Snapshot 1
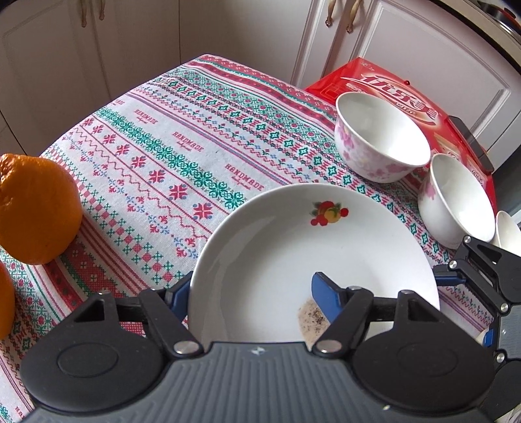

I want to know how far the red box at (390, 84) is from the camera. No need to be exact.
409 millimeters
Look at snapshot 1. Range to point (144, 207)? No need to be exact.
184 millimeters
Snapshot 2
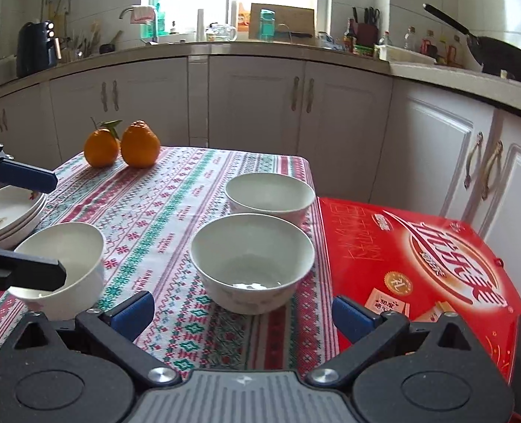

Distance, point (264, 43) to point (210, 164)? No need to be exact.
679 millimeters
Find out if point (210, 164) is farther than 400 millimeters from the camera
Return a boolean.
true
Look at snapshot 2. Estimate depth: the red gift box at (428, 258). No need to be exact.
339 millimeters
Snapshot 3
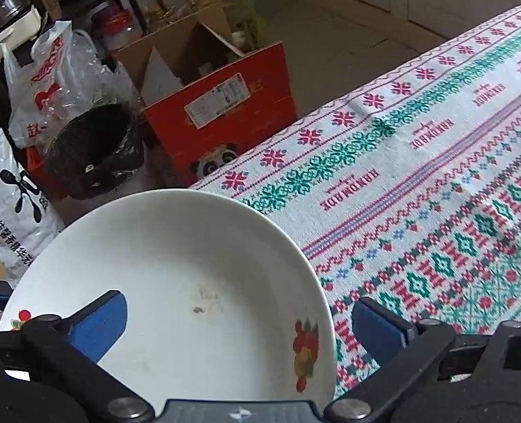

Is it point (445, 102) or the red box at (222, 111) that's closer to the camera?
point (445, 102)
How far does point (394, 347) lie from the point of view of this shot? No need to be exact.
98 millimeters
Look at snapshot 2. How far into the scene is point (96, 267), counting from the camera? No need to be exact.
196 millimeters
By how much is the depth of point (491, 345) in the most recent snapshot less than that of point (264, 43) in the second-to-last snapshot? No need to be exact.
841 millimeters
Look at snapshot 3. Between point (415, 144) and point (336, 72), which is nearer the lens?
point (415, 144)
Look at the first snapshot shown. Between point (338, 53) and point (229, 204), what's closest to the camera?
point (229, 204)
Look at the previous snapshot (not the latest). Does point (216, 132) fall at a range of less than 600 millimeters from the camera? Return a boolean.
false
